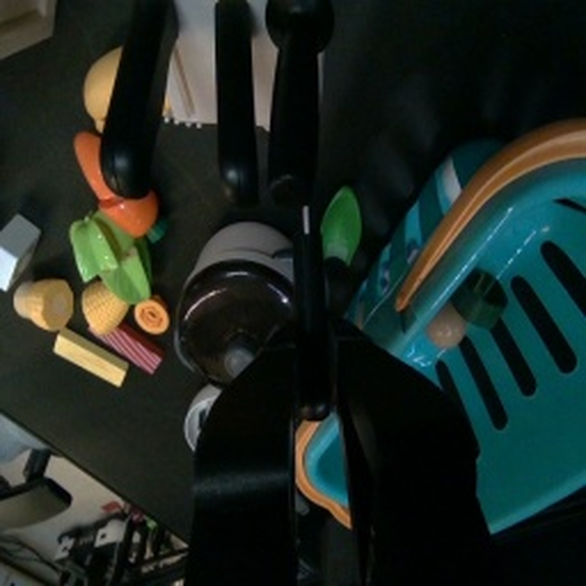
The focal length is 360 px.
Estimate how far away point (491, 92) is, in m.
0.257
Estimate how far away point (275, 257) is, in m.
0.277
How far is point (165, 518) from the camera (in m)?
0.590
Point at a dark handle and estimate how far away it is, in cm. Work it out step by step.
Pixel: (136, 113)
Opposite edges: (113, 92), (162, 101)
Apparent size = sqrt((162 - 113)**2 + (101 - 92)**2) = 50 px
Physical size ~ 1.5 cm
Distance = focal length * physical size / apparent size = 360 * 1.5 / 50 = 10.8 cm
